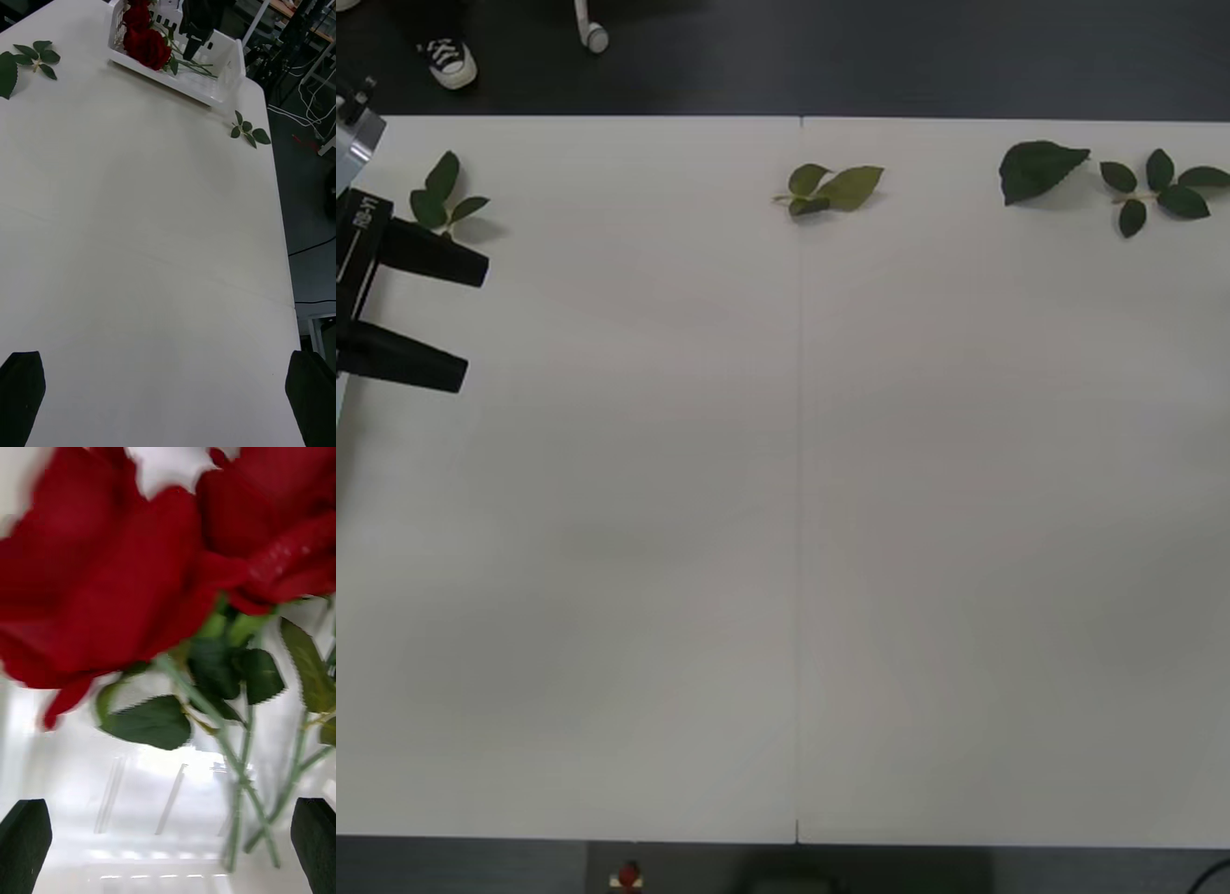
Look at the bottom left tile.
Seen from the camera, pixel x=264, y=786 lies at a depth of 238 mm.
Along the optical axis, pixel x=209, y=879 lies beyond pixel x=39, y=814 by 152 mm.
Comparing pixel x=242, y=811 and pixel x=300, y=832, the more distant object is pixel x=242, y=811.
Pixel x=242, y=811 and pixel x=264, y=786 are 30 mm apart.
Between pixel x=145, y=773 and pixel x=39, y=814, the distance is 119 mm.
